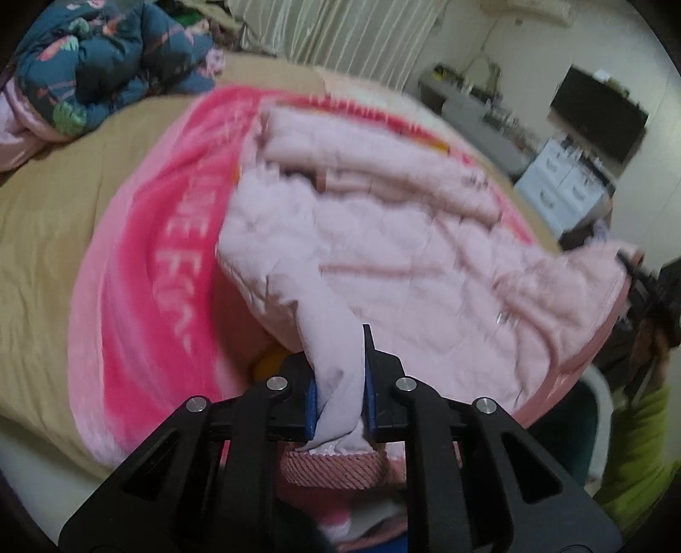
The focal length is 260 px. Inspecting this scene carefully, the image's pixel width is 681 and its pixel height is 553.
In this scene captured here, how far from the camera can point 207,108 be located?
0.462 m

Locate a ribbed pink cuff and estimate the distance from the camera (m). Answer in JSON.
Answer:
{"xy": [336, 468], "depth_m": 0.066}

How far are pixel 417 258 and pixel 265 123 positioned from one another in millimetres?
346

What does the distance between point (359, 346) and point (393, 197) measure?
0.317m

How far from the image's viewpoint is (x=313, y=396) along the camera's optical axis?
7.9 cm

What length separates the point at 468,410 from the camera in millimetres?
66

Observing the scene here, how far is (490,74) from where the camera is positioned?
1851mm

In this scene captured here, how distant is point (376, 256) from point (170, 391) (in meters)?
0.228

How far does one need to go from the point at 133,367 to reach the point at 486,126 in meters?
2.363

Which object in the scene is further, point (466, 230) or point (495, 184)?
point (495, 184)

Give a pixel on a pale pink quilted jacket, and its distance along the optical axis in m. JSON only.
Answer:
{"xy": [383, 238], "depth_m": 0.303}

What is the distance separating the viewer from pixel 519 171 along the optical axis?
56.10 inches

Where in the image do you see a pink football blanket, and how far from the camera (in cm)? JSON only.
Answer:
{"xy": [161, 263], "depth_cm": 21.1}

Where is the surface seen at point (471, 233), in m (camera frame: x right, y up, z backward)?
(0.225, 0.064, -0.406)

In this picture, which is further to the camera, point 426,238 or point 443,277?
point 426,238

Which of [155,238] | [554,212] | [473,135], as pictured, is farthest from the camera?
[473,135]

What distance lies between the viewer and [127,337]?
0.455 feet

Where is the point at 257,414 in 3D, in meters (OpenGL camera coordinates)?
(-0.023, -0.040, -0.063)

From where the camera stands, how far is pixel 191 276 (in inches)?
8.56

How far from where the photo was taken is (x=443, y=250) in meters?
0.336
